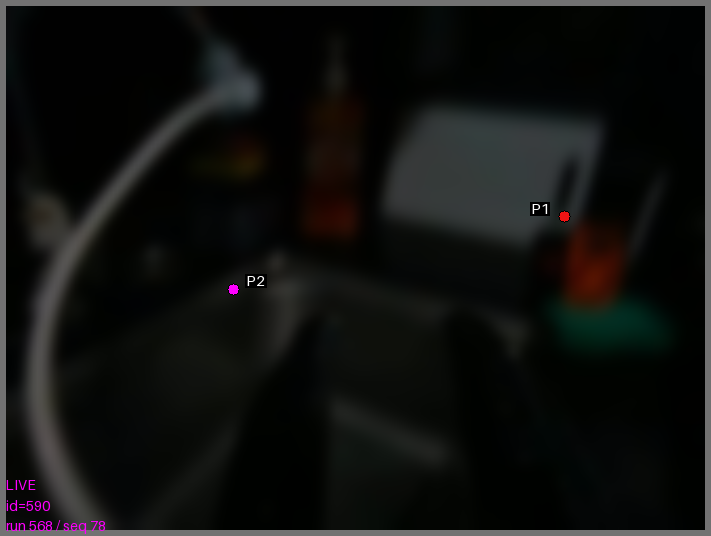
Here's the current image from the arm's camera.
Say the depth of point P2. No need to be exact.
19 inches

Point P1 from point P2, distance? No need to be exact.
16 inches

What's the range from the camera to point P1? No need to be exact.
22 inches

